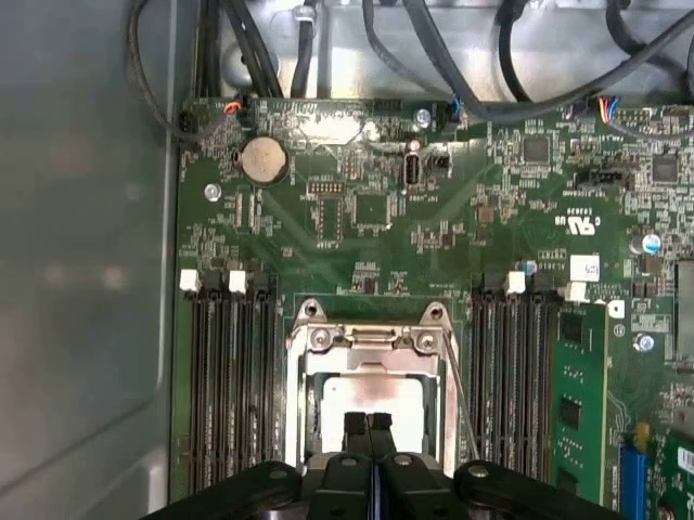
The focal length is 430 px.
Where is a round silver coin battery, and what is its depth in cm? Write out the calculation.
Pixel: (262, 161)
Endpoints: (248, 141), (277, 176)
Size in the image = √((277 − 248)² + (176 − 141)²) = 45 px
True size ≈ 2.0 cm
Distance from the camera = focal length × true size ÷ size in the image = 430 × 2.0 ÷ 45 = 19.1 cm
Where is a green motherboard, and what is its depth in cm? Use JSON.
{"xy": [369, 217], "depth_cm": 19.4}
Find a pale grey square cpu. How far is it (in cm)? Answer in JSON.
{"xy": [369, 393], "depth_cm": 18.4}
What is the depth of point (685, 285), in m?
0.186
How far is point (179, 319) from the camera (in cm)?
19.3
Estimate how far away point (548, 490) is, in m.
0.097
